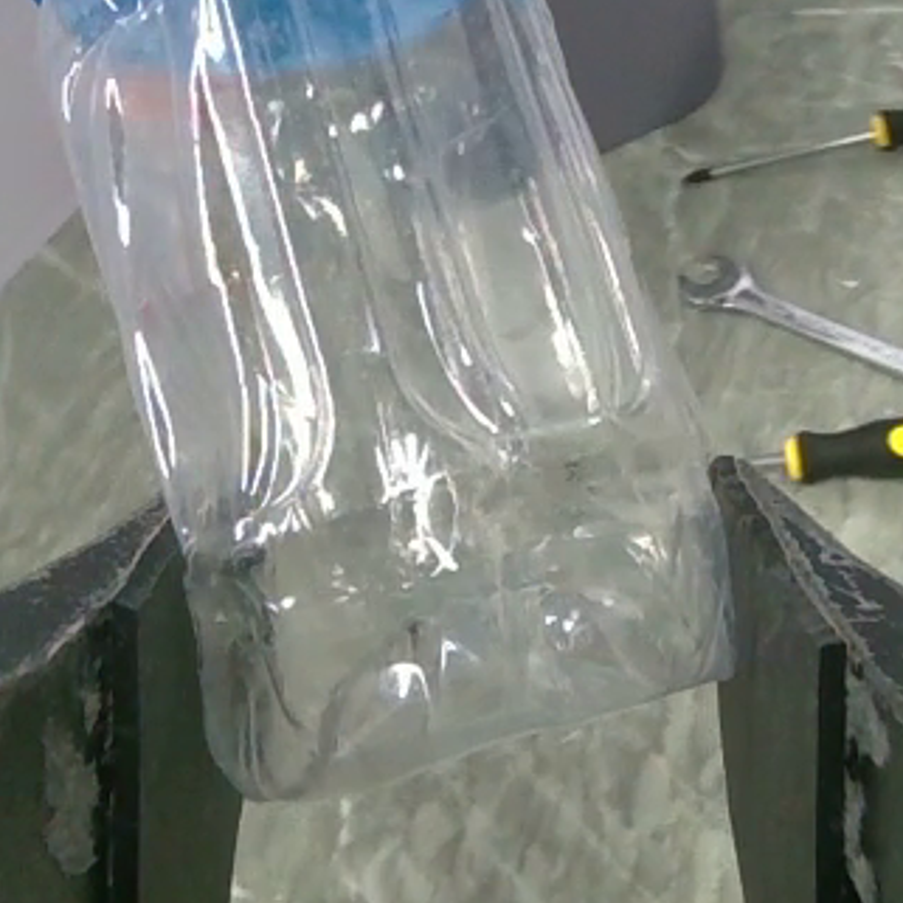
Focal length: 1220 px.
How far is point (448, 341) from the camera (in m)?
0.110
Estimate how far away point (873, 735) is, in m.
0.074
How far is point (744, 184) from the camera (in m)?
0.634
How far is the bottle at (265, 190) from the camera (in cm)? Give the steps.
Real size ≈ 5.0 cm
Edge pixels: (91, 235), (581, 110)
Apparent size = √((581 − 91)² + (235 − 110)²) = 506 px
Depth = focal length × real size ÷ apparent size = 1220 × 5.0 ÷ 506 = 12.1 cm
